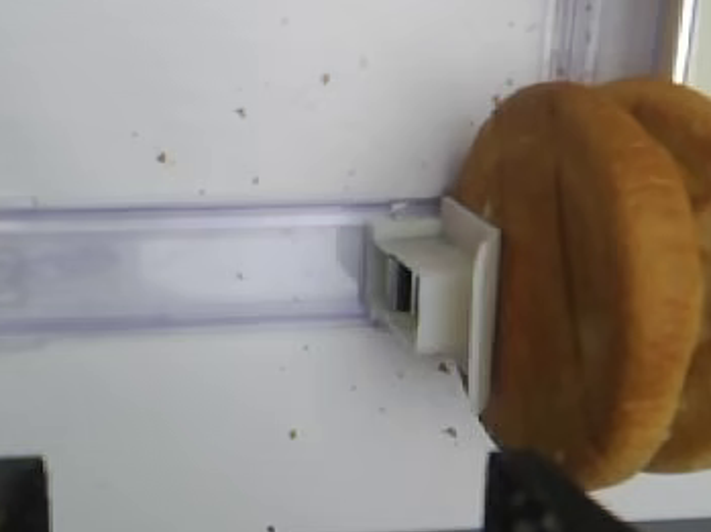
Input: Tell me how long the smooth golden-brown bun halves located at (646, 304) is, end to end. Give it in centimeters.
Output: 8.2 cm
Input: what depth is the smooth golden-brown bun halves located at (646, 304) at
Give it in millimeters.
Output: 179 mm
